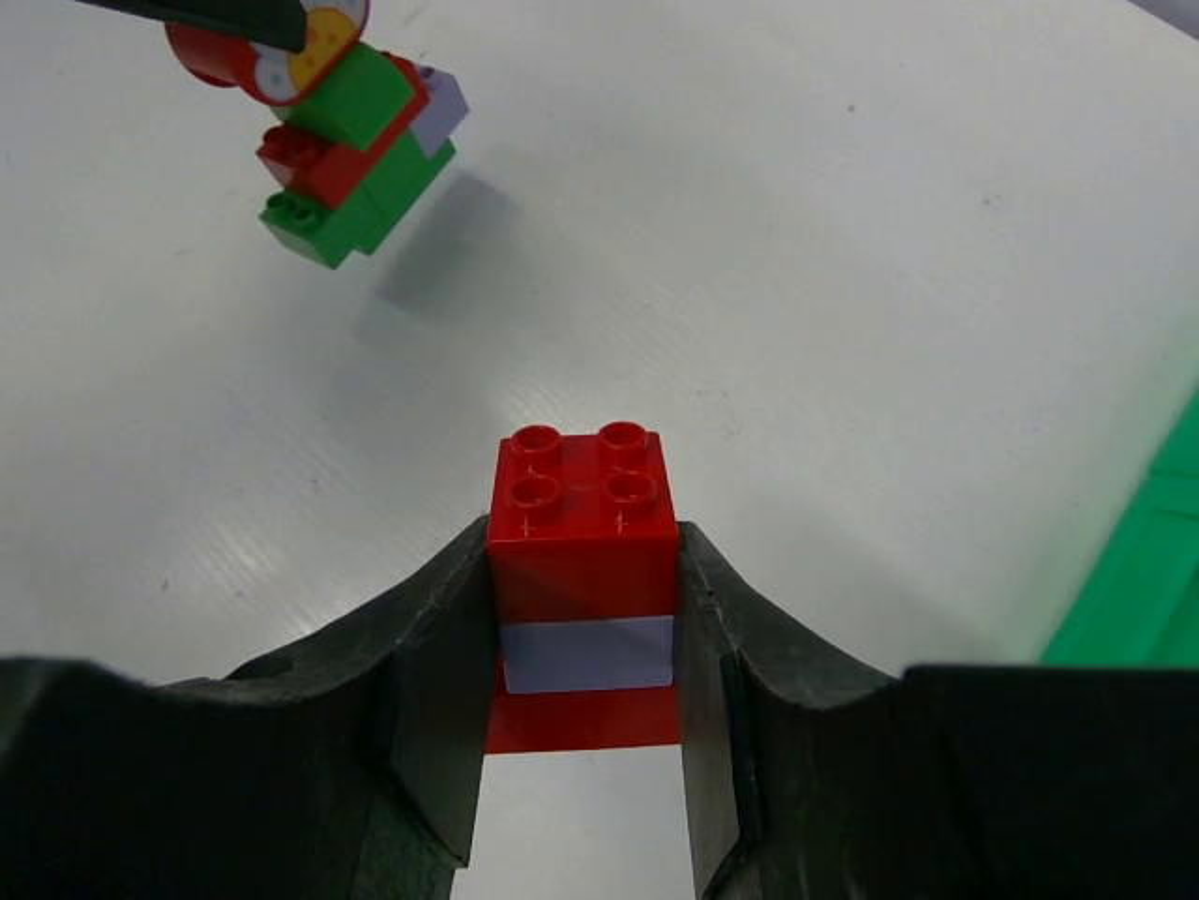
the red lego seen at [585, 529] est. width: 3.2 centimeters
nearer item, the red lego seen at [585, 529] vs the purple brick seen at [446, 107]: the red lego
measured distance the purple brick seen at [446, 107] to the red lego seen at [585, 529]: 23.7 centimeters
